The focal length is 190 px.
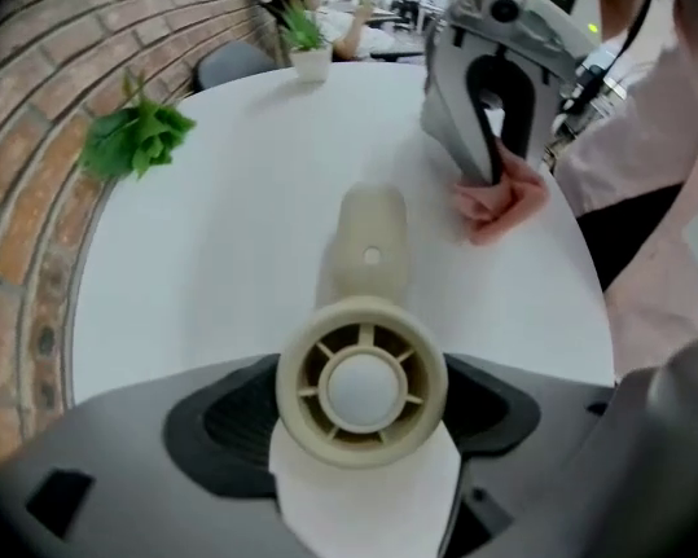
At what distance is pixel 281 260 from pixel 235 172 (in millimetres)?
105

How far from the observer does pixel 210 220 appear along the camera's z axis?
0.139m

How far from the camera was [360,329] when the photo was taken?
3.29 inches

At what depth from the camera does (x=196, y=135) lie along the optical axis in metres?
0.172

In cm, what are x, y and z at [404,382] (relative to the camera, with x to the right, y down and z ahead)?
(2.2, 4.3, 7.4)

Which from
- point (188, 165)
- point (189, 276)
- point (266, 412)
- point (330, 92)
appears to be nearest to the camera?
point (266, 412)

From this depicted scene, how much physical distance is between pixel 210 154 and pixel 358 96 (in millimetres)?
184

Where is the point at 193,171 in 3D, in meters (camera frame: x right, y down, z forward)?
(-0.163, -0.107, 0.155)

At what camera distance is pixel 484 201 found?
0.301 feet

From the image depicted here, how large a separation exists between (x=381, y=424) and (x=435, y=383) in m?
0.028

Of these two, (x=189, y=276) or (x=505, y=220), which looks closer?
(x=505, y=220)

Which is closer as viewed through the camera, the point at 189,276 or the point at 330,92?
the point at 189,276

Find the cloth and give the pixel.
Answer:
(500, 201)

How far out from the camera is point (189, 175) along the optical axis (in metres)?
0.154

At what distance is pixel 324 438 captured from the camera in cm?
7.3

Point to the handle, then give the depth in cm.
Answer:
[368, 233], 10.3 cm

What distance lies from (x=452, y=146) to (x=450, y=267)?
0.262 ft

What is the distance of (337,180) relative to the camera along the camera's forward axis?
145mm

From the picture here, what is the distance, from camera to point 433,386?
0.242 feet
